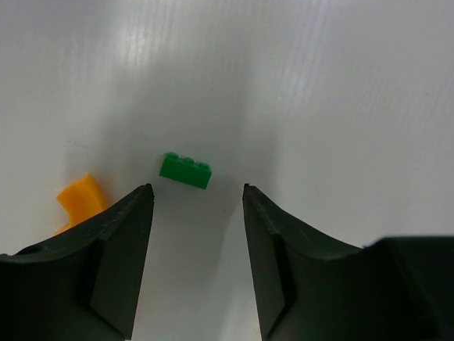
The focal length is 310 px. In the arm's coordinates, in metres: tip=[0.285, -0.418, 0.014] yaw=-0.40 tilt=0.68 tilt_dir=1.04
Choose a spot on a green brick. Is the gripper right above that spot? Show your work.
Green brick: at (181, 169)
Going straight down, the gripper lands at: (195, 190)
Error right in the image ≈ -0.007 m
Error up in the image ≈ 0.011 m
Image right, in the arm's axes = (cos(yaw), sin(yaw)) = (cos(-0.40), sin(-0.40)) = (0.921, -0.389)
Image up, in the arm's axes = (-sin(yaw), cos(yaw)) = (0.389, 0.921)
Move = error right × image right + error up × image up = -0.007 × (0.921, -0.389) + 0.011 × (0.389, 0.921) = (-0.002, 0.013) m
Target = tip + move = (0.285, -0.418) + (-0.002, 0.013) = (0.283, -0.405) m
Distance to move = √((-0.002)² + 0.013²) = 0.013 m
Lined up (within 0.02 m)? 0.013 < 0.02, so yes
